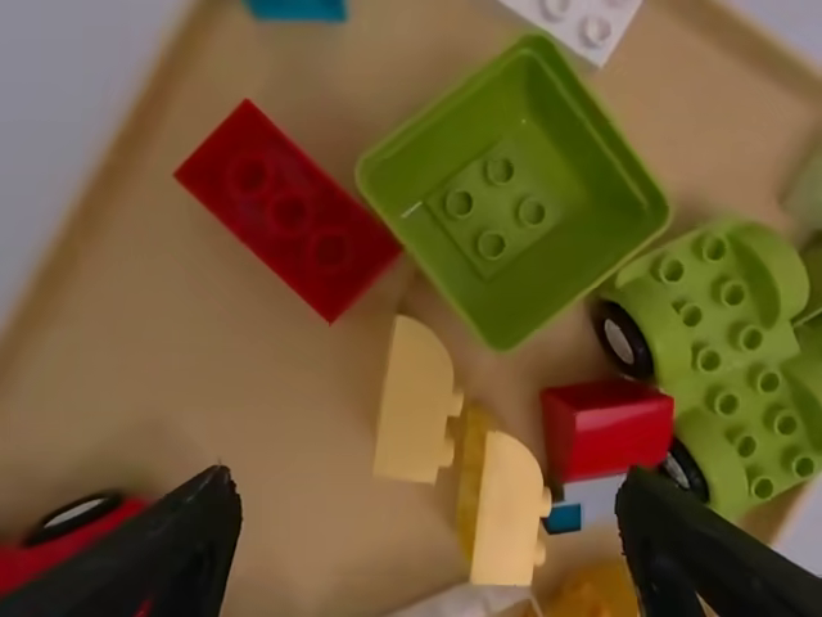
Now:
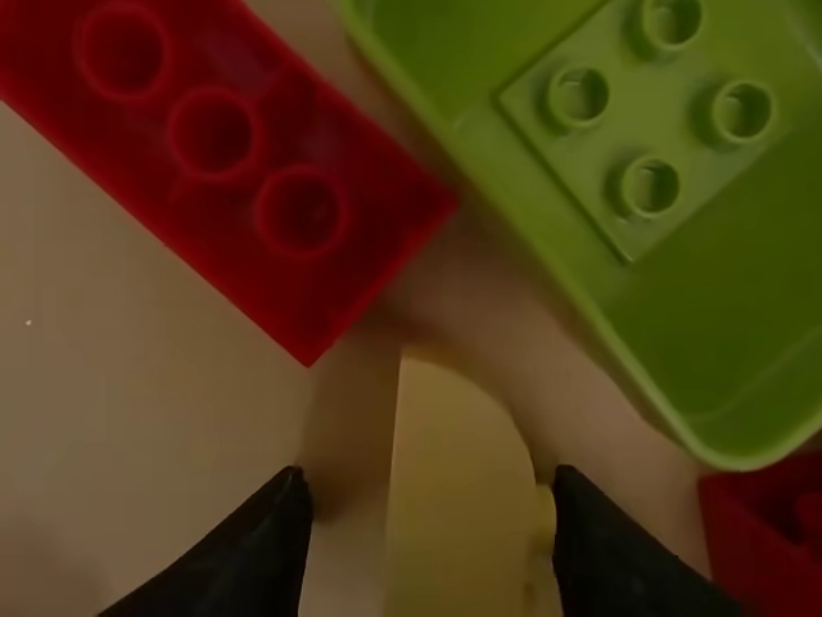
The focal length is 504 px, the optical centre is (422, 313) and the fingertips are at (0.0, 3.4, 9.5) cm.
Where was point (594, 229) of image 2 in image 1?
[469, 264]
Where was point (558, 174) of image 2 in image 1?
[451, 238]
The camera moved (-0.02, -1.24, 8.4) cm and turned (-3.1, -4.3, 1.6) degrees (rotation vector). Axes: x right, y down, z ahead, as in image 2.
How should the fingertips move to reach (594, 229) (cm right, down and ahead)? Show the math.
Match in image 1: (469, 264)
Lens distortion: small
Without the rotation = (469, 264) rotated by (3.1, 4.3, -1.6) degrees = (506, 234)
Parallax in x = 506 − 594 = -88 px
Pixels from centre = 506 − 422 = 84 px
Depth = (focal length × move right − pixels from centre × move ahead) ÷ parallax = (504 × (-0.02) − 84 × 8.4) ÷ (-88) = (-10.08 − 705.6) ÷ (-88) = -715.68 ÷ (-88) = 8.1 cm
Right of the camera = (x − centre x) × depth ÷ focal length = (594 − 422) × 8.1 ÷ 504 = 2.8 cm
Down from the camera = (y − centre y) × depth ÷ focal length = (229 − 313) × 8.1 ÷ 504 = -1.3 cm
From the fingertips = (right, down, depth) − fingertips = (2.8, -1.3, 8.1) − (0.0, 3.4, 9.5) = (2.8, -4.7, -1.4) cm
Between the fingers? no
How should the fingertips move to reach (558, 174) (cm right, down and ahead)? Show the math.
Match in image 1: (451, 238)
Lens distortion: small
Without the rotation = (451, 238) rotated by (3.1, 4.3, -1.6) degrees = (487, 208)
Parallax in x = 487 − 558 = -71 px
Pixels from centre = 487 − 422 = 65 px
Depth = (focal length × move right − pixels from centre × move ahead) ÷ parallax = (504 × (-0.02) − 65 × 8.4) ÷ (-71) = (-10.08 − 546) ÷ (-71) = -556.08 ÷ (-71) = 7.8 cm
Right of the camera = (x − centre x) × depth ÷ focal length = (558 − 422) × 7.8 ÷ 504 = 2.1 cm
Down from the camera = (y − centre y) × depth ÷ focal length = (174 − 313) × 7.8 ÷ 504 = -2.2 cm
From the fingertips = (right, down, depth) − fingertips = (2.1, -2.2, 7.8) − (0.0, 3.4, 9.5) = (2.1, -5.6, -1.7) cm
Between the fingers? no
